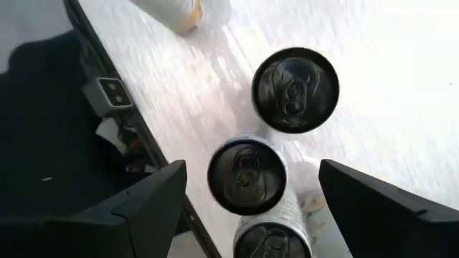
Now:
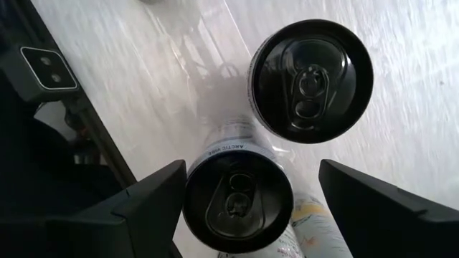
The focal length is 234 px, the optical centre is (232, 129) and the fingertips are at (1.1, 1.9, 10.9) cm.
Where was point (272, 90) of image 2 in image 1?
[267, 97]
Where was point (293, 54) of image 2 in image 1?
[280, 72]
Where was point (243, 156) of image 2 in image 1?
[249, 144]
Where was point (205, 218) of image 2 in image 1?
[224, 190]
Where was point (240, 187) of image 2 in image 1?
[247, 166]
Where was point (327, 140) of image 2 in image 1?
[309, 130]
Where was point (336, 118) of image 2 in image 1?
[316, 114]
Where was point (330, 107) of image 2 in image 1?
[309, 106]
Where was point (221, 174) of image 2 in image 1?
[234, 157]
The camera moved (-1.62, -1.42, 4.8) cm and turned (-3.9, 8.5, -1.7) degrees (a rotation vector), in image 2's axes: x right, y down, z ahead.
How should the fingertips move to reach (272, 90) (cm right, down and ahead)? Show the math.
In image 1: (267, 97)
Lens distortion: small
Corrected for the turn = (267, 97) rotated by (3.9, -8.5, 1.7) degrees = (233, 82)
Shift in x = 233 - 272 = -39 px
Pixels from centre = 233 - 232 = 1 px
Depth = (focal length * move right - pixels from centre * move ahead) / shift = (234 * (-1.62) - 1 * 4.8) / (-39) = (-379.08 - 4.8) / (-39) = -383.88 / (-39) = 9.8 cm
Right of the camera = (x - centre x) * depth / focal length = (272 - 232) * 9.8 / 234 = 1.7 cm
Down from the camera = (y - centre y) * depth / focal length = (90 - 129) * 9.8 / 234 = -1.6 cm
From the fingertips = (right, down, depth) - fingertips = (1.7, -1.6, 9.8) - (1.1, 1.9, 10.9) = (0.6, -3.5, -1.1) cm
Between the fingers? no
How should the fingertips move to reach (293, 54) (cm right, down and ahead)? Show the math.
In image 1: (280, 72)
Lens distortion: small
Corrected for the turn = (280, 72) rotated by (3.9, -8.5, 1.7) degrees = (247, 57)
Shift in x = 247 - 293 = -46 px
Pixels from centre = 247 - 232 = 15 px
Depth = (focal length * move right - pixels from centre * move ahead) / shift = (234 * (-1.62) - 15 * 4.8) / (-46) = (-379.08 - 72) / (-46) = -451.08 / (-46) = 9.8 cm
Right of the camera = (x - centre x) * depth / focal length = (293 - 232) * 9.8 / 234 = 2.6 cm
Down from the camera = (y - centre y) * depth / focal length = (54 - 129) * 9.8 / 234 = -3.1 cm
From the fingertips = (right, down, depth) - fingertips = (2.6, -3.1, 9.8) - (1.1, 1.9, 10.9) = (1.5, -5.0, -1.1) cm
Between the fingers? no
